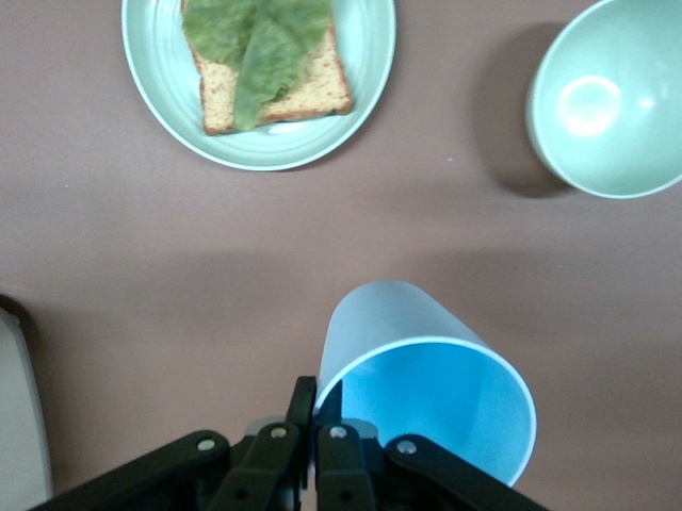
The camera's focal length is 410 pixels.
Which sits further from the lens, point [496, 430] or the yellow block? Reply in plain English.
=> This image doesn't seem to have a yellow block in it.
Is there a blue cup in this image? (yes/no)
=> yes
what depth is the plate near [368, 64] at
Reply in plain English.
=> About 31.4 cm.
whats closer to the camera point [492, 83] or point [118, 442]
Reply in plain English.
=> It looks like point [492, 83] is nearer.
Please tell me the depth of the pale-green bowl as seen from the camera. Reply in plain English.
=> Around 31.9 cm.
